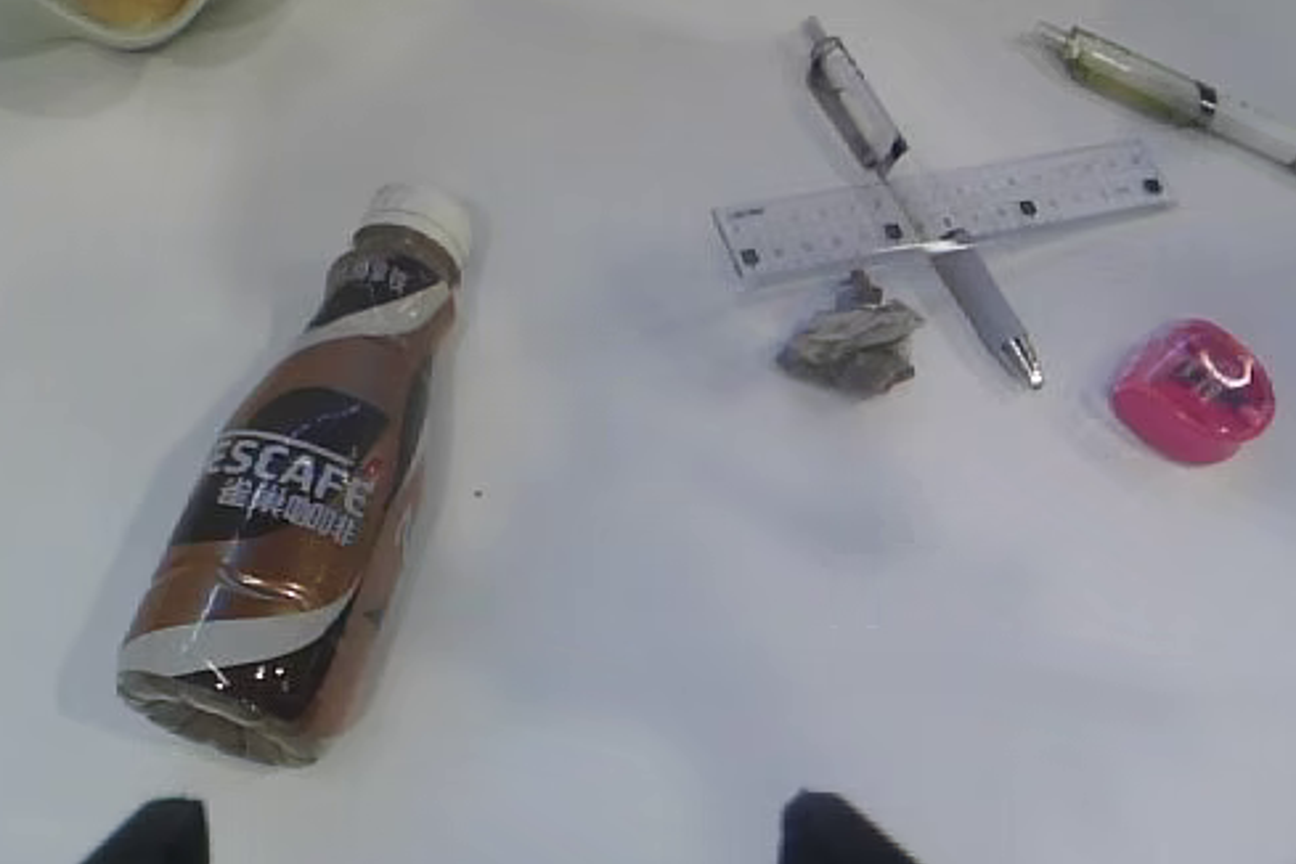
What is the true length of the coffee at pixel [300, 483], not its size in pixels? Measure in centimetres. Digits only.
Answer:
16.8
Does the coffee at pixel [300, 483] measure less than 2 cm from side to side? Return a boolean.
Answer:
False
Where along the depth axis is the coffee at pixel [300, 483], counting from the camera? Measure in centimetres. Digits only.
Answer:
31.9
